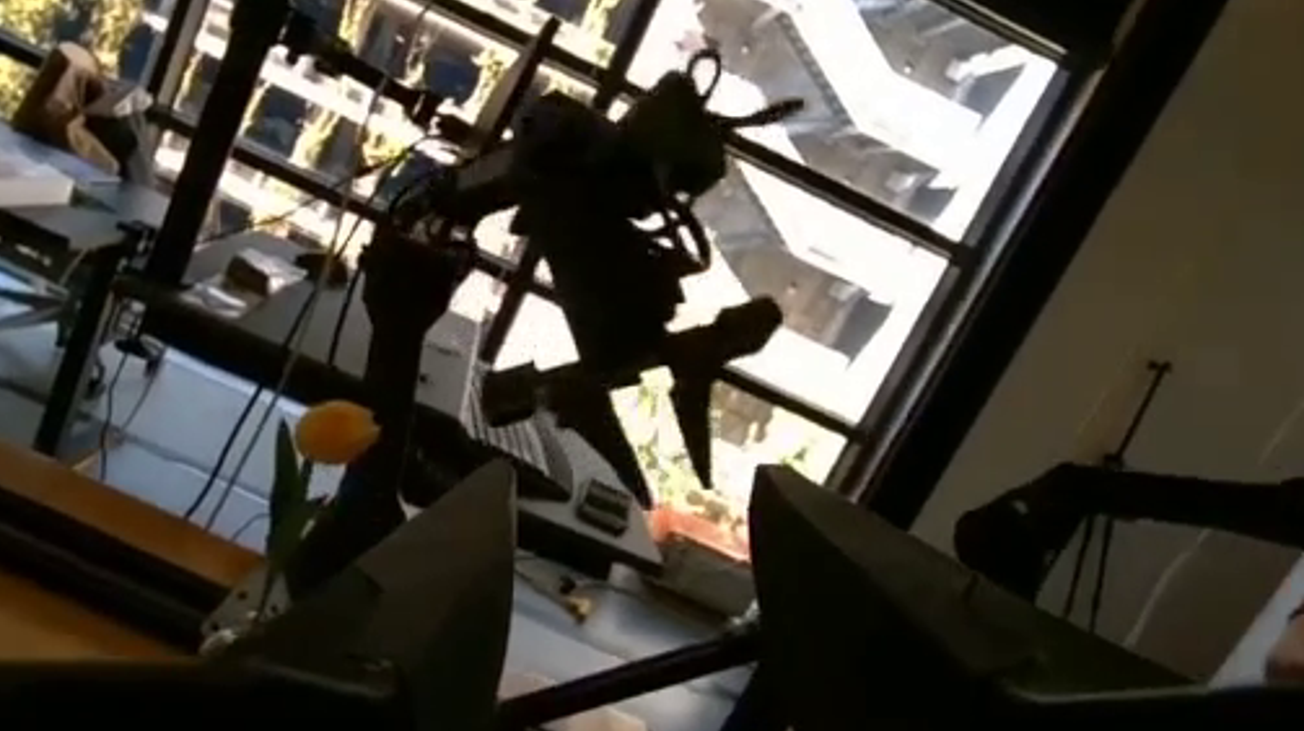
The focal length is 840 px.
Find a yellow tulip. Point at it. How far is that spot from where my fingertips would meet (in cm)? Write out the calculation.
Where the fingertips would meet: pixel (619, 510), depth ≈ 11.0 cm
Yellow tulip: pixel (335, 429), depth ≈ 47.0 cm
Ahead = object depth - fingertip depth = 47.0 - 11.0 = 36.0 cm
Right of the fingertips ≈ -12.5 cm
Down from the fingertips ≈ 1.8 cm
Straight-line distance = √(ahead² + right² + down²) = √(36.0² + (-12.5)² + 1.8²) = 38.2 cm
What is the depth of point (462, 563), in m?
0.077
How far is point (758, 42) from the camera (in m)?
3.323
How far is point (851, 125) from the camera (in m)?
3.397
